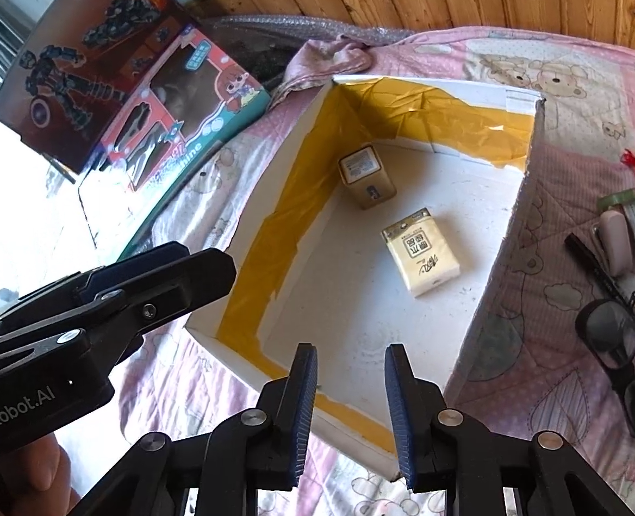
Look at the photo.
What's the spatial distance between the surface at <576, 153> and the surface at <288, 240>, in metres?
Best guess: 0.343 metres.
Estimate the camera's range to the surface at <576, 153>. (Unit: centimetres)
28.5 centimetres from the camera.
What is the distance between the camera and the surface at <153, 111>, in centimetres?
It's roughly 51.3 centimetres from the lens.
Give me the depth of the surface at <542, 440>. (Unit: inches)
2.4 inches from the camera.
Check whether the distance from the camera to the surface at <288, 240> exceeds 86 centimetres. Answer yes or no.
no
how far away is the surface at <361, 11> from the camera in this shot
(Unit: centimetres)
Looks like 45.2 centimetres.
